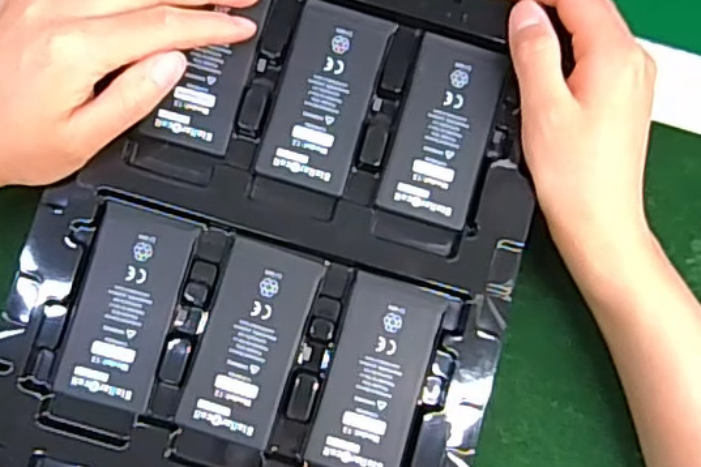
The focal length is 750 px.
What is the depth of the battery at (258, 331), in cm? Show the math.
Endpoints: (280, 250), (219, 437)
Actual size ≈ 8.9 cm
Size in pixels = √((280 − 219)² + (437 − 250)²) = 197 px
Depth = focal length × actual size ÷ size in pixels = 750 × 8.9 ÷ 197 = 33.9 cm
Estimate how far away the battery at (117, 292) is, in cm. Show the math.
Endpoints: (155, 211), (96, 402)
Actual size ≈ 9.0 cm
Size in pixels = √((155 − 96)² + (402 − 211)²) = 200 px
Depth = focal length × actual size ÷ size in pixels = 750 × 9.0 ÷ 200 = 33.8 cm
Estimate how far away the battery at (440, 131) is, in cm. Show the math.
Endpoints: (470, 44), (417, 219)
Actual size ≈ 8.6 cm
Size in pixels = √((470 − 417)² + (219 − 44)²) = 183 px
Depth = focal length × actual size ÷ size in pixels = 750 × 8.6 ÷ 183 = 35.2 cm
